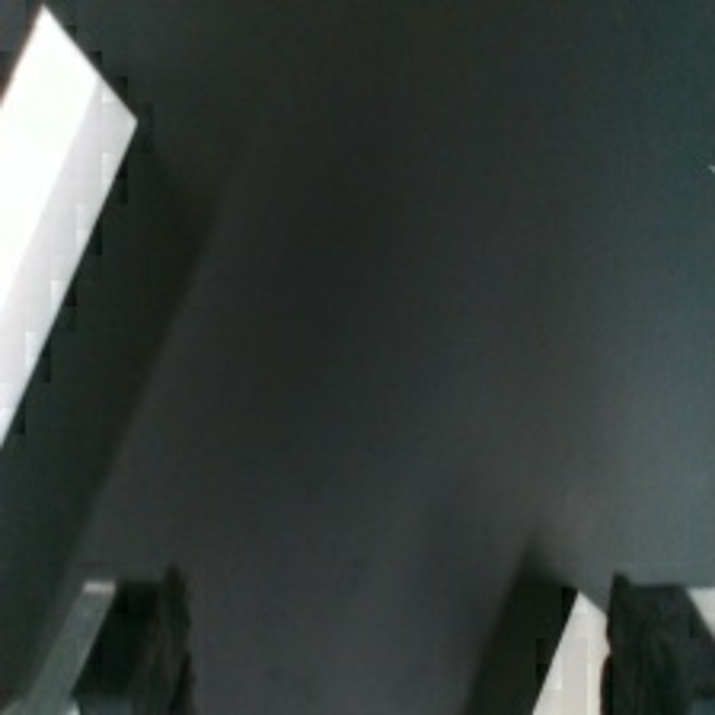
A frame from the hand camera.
<question>Of the two, pixel <49, 148> and pixel <429, 639>, which one is farther back?</question>
<answer>Pixel <429, 639></answer>
<question>What's the camera depth reading for pixel <327, 624>, in inches? A rough figure will do.</question>
<answer>Approximately 7 inches</answer>
<question>Find the depth of pixel <295, 406>. Report lengths in inches. A rough figure will do.</question>
<answer>Approximately 7 inches</answer>
<question>From the camera, how far is pixel <655, 381>, in inches? A rough figure will do.</question>
<answer>Approximately 7 inches</answer>
<question>Estimate the camera's range to pixel <633, 113>. Report lengths in inches. A rough figure will do.</question>
<answer>Approximately 7 inches</answer>
<question>At what distance from the camera does pixel <544, 263> appear, in inches? A rough figure will do.</question>
<answer>Approximately 7 inches</answer>
<question>What is the Euclidean distance between pixel <544, 263> and pixel <429, 639>, in inches? A rough figure will do.</question>
<answer>Approximately 3 inches</answer>
